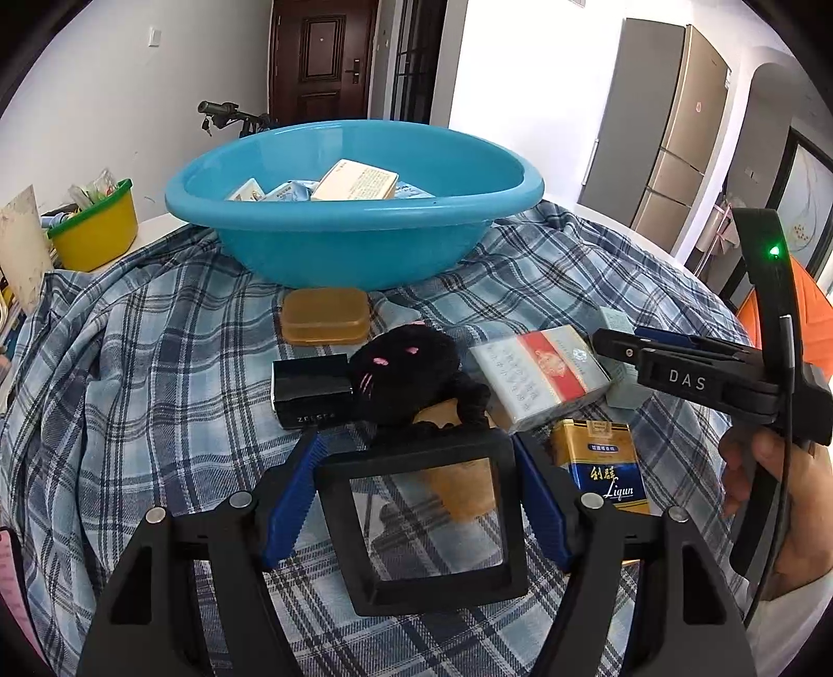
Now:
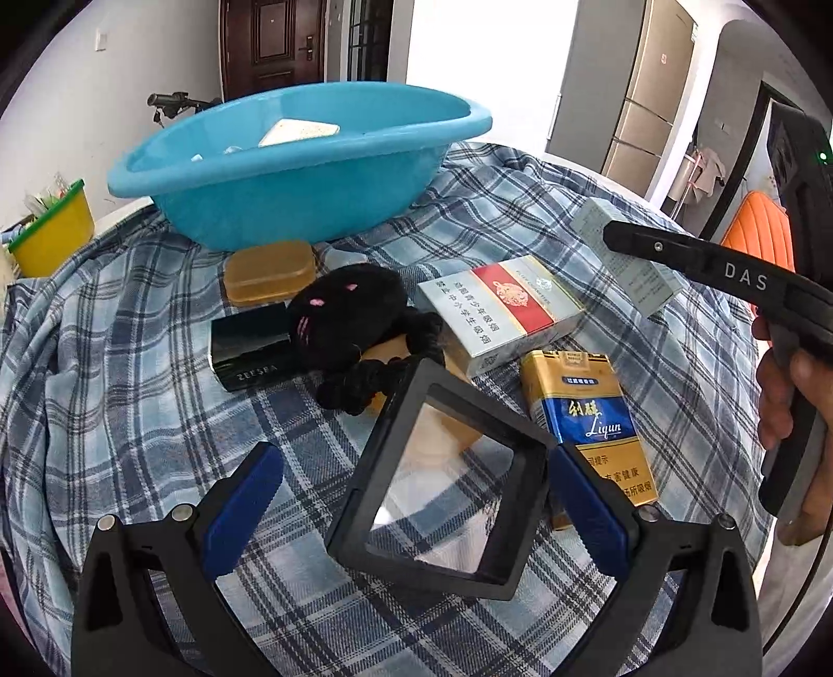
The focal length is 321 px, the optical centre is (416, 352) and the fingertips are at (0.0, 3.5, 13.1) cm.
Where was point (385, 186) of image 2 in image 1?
[443, 248]
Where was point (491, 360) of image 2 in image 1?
[528, 424]
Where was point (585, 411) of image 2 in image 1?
[604, 476]
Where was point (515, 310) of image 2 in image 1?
[553, 380]
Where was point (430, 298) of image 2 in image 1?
[479, 363]
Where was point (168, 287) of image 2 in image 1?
[219, 312]
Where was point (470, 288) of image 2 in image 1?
[515, 356]
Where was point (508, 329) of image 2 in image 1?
[546, 398]
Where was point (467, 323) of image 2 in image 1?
[511, 390]
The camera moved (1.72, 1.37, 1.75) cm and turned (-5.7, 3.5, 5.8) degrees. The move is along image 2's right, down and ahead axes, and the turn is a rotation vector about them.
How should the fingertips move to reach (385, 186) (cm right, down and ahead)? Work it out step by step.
In image 1: (443, 248)
Lens distortion: too large to triangulate
Estimated depth ≈ 18.7 cm
Right of the camera ≈ -2.0 cm
Down from the camera ≈ -10.7 cm
From the fingertips = (right, down, depth) - fingertips = (-2.0, -10.7, 18.7) - (0.0, 3.5, 13.1) = (-2.0, -14.2, 5.6) cm
Between the fingers? no
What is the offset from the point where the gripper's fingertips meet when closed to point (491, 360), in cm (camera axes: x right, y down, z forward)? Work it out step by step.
In image 1: (528, 424)
Lens distortion: too large to triangulate
Estimated depth ≈ 16.1 cm
Right of the camera = (x - centre x) × depth / focal length = (491 - 416) × 16.1 / 321 = 3.8 cm
Down from the camera = (y - centre y) × depth / focal length = (360 - 352) × 16.1 / 321 = 0.4 cm
From the fingertips = (right, down, depth) - fingertips = (3.8, 0.4, 16.1) - (0.0, 3.5, 13.1) = (3.8, -3.1, 3.0) cm
Between the fingers? no
